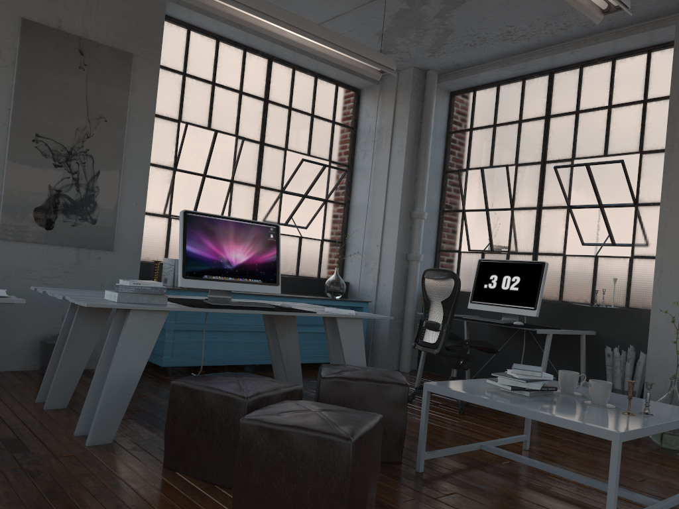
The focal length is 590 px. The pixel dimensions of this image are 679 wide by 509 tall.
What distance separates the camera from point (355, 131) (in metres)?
6.89

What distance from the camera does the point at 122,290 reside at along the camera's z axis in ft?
10.0

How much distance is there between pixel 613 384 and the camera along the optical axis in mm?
4774

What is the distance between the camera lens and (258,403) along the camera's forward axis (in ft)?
8.23

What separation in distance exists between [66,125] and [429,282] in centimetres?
312

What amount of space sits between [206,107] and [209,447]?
4013mm

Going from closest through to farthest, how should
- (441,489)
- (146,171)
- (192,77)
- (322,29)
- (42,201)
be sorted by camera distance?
(441,489), (322,29), (42,201), (146,171), (192,77)

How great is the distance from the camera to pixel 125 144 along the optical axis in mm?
4887

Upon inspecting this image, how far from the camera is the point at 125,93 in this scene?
4.85 metres

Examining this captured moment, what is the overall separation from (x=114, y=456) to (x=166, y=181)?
10.7 feet

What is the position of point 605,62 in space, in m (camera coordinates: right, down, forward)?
(2.43, -1.90, 5.37)

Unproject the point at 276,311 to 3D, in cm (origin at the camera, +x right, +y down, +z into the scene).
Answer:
(-38, 24, 350)

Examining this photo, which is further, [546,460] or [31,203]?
[31,203]

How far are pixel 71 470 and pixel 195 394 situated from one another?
61 cm

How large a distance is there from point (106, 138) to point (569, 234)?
3227 cm

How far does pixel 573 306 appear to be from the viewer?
206 inches

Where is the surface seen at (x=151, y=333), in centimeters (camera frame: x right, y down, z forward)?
(-97, 32, 305)

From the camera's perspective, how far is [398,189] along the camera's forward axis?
20.7 ft

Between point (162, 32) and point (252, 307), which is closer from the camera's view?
point (252, 307)

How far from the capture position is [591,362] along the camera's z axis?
16.6 feet

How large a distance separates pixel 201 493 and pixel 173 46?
438cm

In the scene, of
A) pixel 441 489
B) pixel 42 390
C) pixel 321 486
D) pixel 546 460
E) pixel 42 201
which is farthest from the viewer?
pixel 42 201
